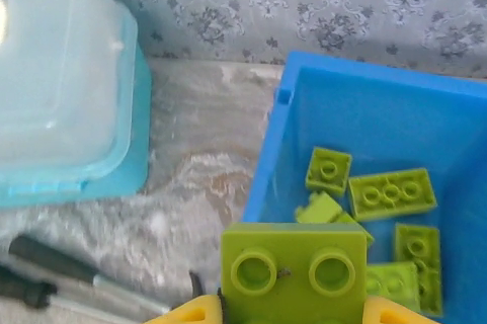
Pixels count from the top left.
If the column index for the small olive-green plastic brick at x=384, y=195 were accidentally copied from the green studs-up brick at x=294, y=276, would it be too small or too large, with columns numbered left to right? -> Too small.
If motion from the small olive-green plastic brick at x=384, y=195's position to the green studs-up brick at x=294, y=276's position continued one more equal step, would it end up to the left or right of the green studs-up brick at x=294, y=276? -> Left.
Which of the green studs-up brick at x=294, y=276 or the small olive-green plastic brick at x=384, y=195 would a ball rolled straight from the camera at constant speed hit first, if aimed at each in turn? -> The green studs-up brick.
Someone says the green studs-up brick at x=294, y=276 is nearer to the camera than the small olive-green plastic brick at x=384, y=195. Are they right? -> Yes.
